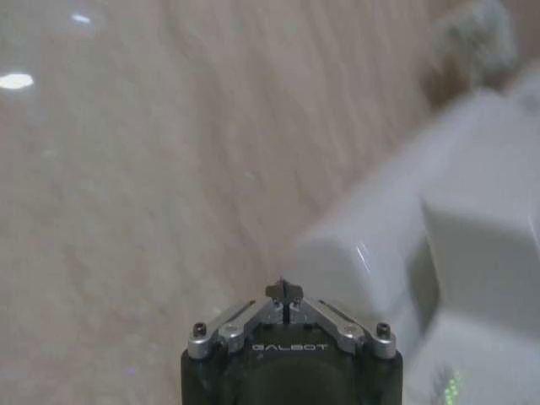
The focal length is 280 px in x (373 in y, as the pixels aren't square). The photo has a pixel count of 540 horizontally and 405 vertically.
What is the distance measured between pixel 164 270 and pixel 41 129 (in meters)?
0.147

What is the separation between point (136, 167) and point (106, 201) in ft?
0.126

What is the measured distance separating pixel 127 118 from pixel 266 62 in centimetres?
20.6

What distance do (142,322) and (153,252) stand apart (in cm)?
5.3

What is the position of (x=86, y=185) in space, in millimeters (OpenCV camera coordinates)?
(-178, -18, 259)

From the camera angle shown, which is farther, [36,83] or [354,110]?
[354,110]

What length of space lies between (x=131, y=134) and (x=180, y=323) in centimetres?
16.0

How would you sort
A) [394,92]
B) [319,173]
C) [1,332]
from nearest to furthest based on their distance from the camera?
1. [1,332]
2. [319,173]
3. [394,92]

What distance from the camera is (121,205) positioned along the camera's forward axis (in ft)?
0.899

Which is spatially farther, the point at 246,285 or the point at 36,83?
the point at 246,285

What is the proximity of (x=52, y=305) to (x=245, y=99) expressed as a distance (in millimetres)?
273

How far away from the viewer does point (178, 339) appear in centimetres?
28.8

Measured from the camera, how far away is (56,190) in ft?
0.808

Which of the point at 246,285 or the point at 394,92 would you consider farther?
the point at 394,92

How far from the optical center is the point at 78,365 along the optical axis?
9.38 inches

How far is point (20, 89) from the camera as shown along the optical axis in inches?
9.48

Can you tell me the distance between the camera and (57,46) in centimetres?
26.0

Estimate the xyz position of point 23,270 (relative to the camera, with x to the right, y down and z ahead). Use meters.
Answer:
(-0.210, 0.037, 0.228)

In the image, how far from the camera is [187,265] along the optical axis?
0.303 meters

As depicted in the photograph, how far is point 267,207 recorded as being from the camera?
371mm

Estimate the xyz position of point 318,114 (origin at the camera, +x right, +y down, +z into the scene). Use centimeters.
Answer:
(7.6, -11.9, 44.9)

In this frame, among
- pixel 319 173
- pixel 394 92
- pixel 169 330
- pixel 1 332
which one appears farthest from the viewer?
pixel 394 92

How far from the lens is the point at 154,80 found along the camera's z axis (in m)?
0.308
